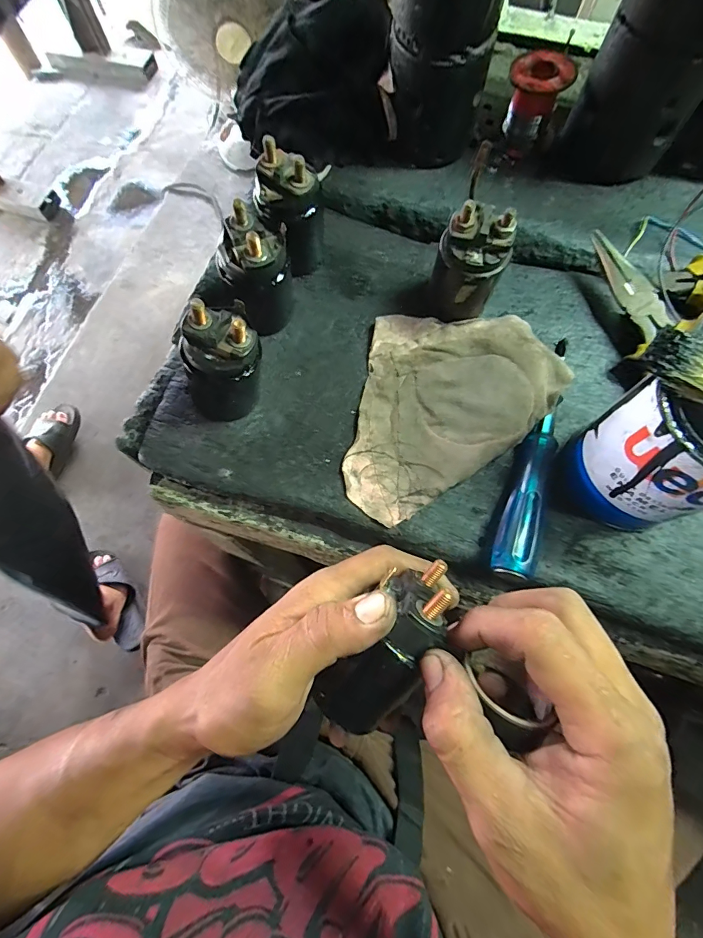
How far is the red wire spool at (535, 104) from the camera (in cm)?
36.2
